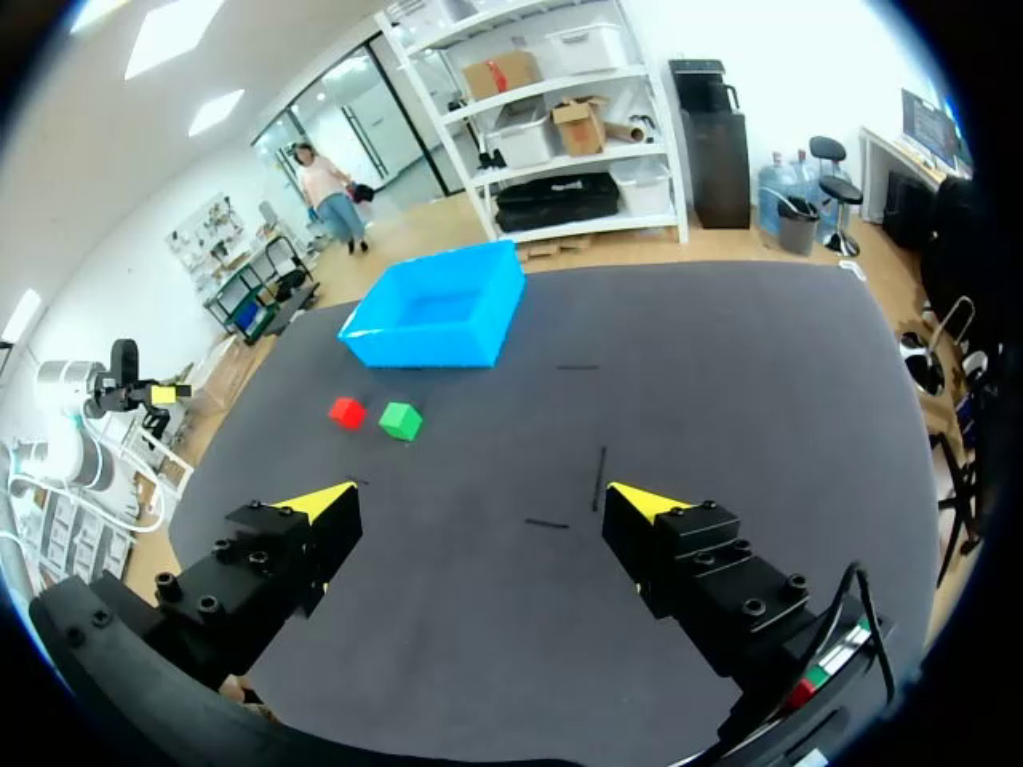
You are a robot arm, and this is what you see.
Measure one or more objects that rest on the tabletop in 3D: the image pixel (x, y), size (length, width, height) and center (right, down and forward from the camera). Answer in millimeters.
1. green cube: [398, 421]; [36, 34, 28]; [-119, 47, 360] mm

